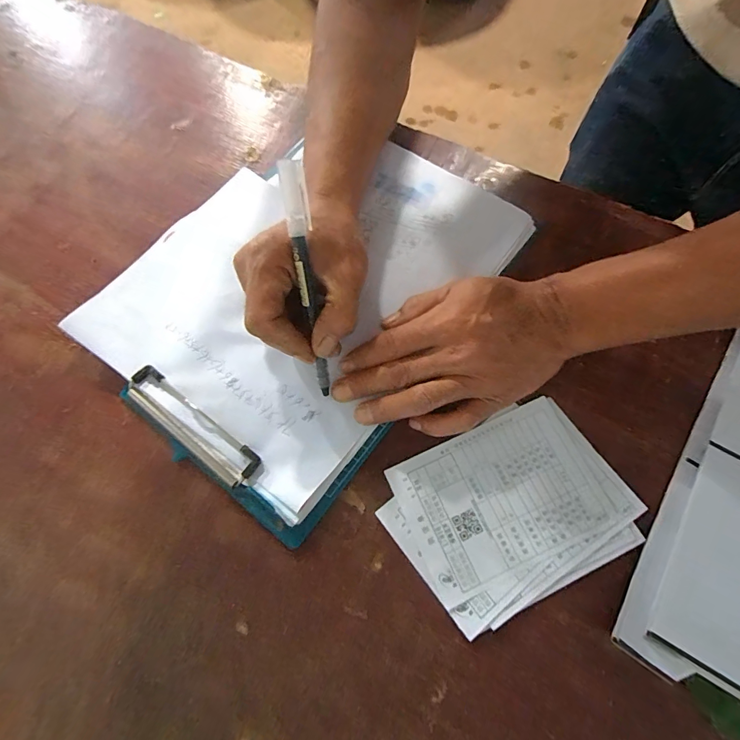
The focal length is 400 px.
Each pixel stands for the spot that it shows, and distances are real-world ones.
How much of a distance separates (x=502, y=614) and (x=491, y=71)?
159.9 cm

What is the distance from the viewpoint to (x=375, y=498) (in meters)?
0.278

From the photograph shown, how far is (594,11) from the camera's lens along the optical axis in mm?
1262

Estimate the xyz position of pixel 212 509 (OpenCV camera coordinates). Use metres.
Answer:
(-0.110, 0.097, 0.281)

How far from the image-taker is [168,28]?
1.467m

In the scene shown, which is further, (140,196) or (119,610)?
(140,196)

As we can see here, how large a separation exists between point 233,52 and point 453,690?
1907mm

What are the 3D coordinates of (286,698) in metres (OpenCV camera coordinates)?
(-0.051, 0.201, 0.246)

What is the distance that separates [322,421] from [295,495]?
54 mm

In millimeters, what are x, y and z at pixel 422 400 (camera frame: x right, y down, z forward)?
(34, 20, 264)

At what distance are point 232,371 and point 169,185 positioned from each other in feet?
0.665

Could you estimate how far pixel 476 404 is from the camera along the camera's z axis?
0.268 m

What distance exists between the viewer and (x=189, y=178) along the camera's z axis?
37.6 centimetres

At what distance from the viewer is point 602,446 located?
11.22 inches

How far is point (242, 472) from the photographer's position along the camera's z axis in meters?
0.276

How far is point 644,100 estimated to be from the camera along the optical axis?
1.419 ft

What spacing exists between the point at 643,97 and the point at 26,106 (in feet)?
2.105

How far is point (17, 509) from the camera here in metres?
0.286

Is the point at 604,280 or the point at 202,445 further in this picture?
the point at 202,445

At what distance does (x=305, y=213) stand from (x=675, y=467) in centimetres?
29.7

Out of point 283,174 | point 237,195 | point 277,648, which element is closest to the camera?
point 283,174

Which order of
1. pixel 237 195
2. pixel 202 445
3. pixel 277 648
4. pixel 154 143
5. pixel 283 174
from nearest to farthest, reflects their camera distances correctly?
pixel 283 174, pixel 277 648, pixel 202 445, pixel 237 195, pixel 154 143

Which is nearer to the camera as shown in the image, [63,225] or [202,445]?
[202,445]
